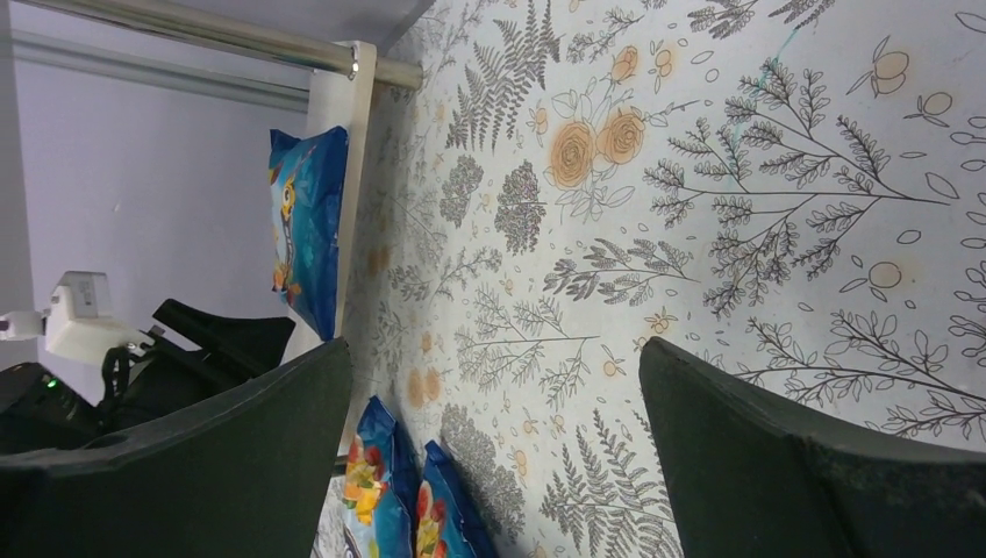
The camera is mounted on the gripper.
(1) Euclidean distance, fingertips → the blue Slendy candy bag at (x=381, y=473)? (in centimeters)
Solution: Around 38.4 centimetres
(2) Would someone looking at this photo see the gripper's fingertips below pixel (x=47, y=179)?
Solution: Yes
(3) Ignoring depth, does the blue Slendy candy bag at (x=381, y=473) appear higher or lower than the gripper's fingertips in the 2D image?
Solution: Lower
